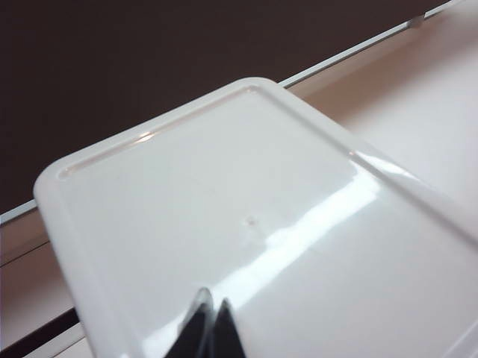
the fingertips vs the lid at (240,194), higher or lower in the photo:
lower
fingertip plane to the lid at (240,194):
4.9 centimeters
